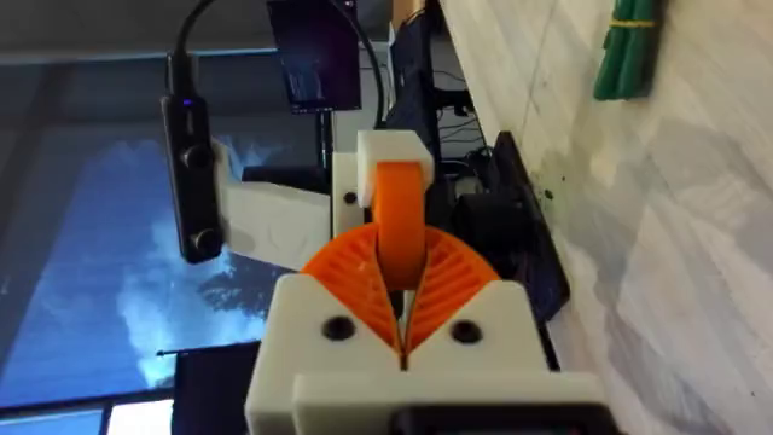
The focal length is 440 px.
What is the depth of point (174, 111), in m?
0.30
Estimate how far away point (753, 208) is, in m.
0.20
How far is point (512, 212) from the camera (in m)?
0.44
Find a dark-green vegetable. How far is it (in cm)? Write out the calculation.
Position in the image: (628, 48)
Opposite edges: (603, 45), (656, 55)
Size in pixels = √((656 - 603)² + (55 - 45)²) = 54 px
Actual size ≈ 3.1 cm
Distance from the camera = focal length × actual size / size in pixels = 440 × 3.1 / 54 = 25.3 cm
